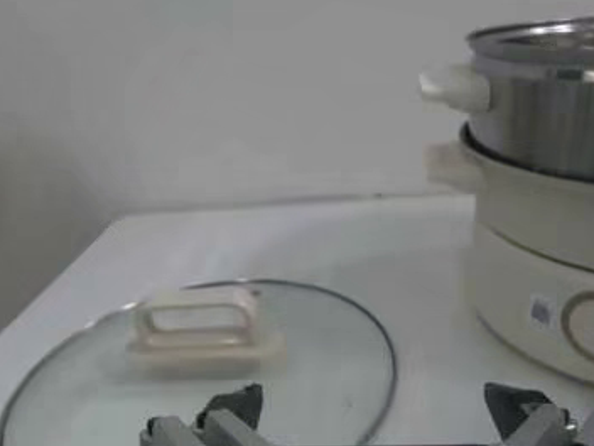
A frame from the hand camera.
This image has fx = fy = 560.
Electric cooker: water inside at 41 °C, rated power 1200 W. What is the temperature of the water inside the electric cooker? 41 °C
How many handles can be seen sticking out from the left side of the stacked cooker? Two
Which would the camera see as farther away: the lid near (201, 379) or pixel (220, 225)? pixel (220, 225)
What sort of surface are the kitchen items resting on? A plain white tabletop
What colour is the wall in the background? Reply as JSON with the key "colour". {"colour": "white"}
